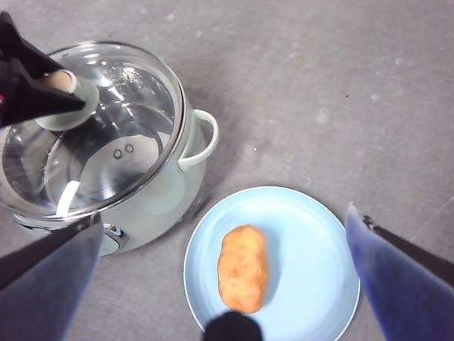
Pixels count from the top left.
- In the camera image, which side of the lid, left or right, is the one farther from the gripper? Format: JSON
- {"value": "left"}
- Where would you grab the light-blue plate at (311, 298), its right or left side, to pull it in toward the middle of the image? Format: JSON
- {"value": "left"}
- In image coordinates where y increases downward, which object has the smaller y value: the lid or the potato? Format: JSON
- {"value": "the lid"}
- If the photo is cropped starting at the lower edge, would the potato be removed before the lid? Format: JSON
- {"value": "yes"}
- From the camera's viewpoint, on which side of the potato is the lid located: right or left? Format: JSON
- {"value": "left"}
